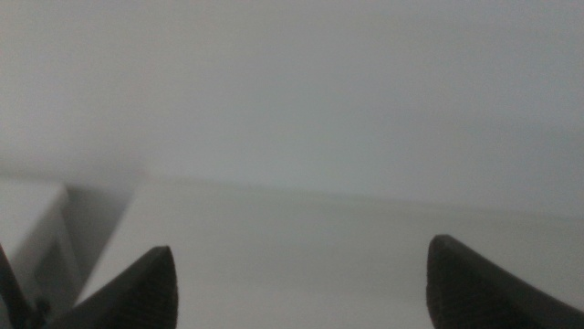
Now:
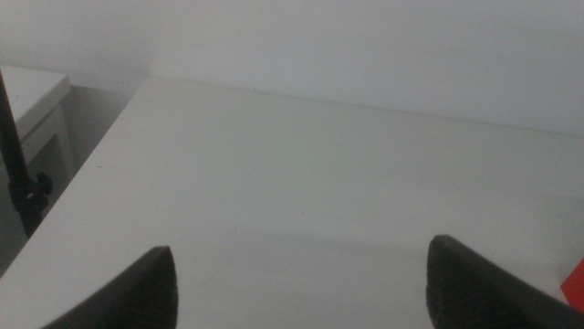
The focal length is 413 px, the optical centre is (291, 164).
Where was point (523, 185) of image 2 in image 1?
hidden
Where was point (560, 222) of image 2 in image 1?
out of view
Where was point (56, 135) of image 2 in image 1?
[57, 243]
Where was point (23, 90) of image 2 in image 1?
[23, 210]
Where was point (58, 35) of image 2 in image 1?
[56, 144]
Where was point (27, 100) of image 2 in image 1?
[28, 224]
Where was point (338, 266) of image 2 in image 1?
out of view
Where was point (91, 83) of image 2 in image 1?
[90, 184]
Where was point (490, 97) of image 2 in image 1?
[483, 186]
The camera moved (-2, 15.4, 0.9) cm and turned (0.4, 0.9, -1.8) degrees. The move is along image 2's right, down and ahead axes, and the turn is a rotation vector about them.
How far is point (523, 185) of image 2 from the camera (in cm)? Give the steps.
In image 1: hidden, so can't triangulate
Depth ≈ 53.4 cm
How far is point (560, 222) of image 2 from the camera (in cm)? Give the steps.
In image 1: out of view, so can't triangulate
Depth ≈ 47.8 cm
